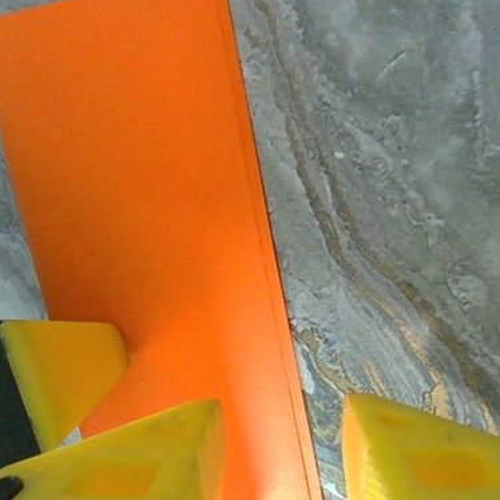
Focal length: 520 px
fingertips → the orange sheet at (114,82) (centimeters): 10
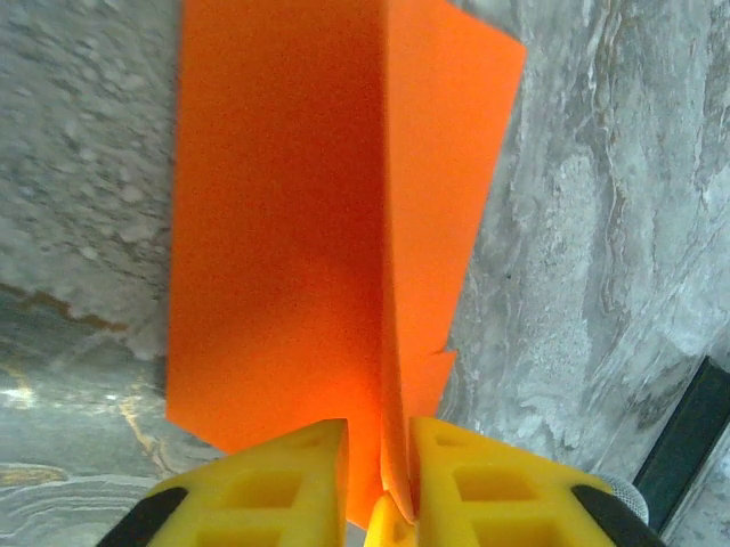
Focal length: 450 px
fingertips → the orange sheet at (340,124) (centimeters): 7
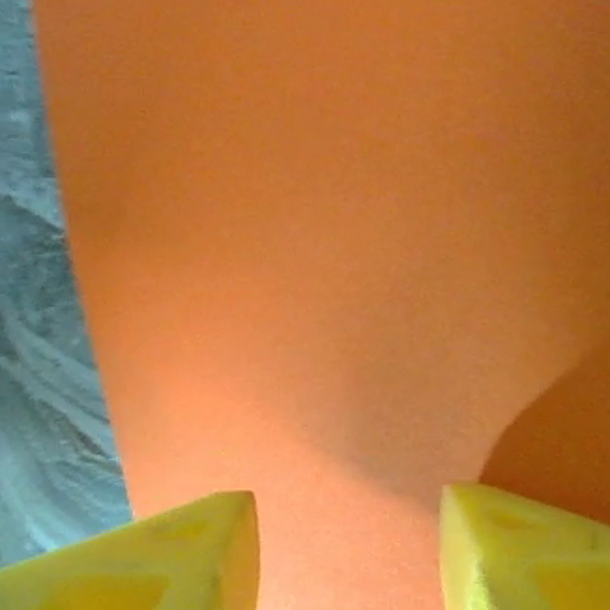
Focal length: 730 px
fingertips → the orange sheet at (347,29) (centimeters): 6
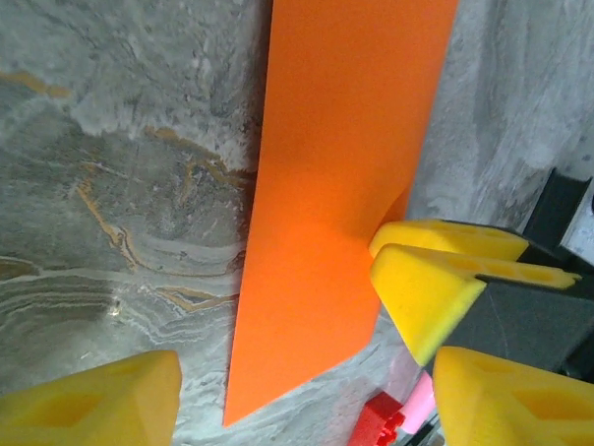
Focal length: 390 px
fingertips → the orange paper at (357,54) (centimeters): 10
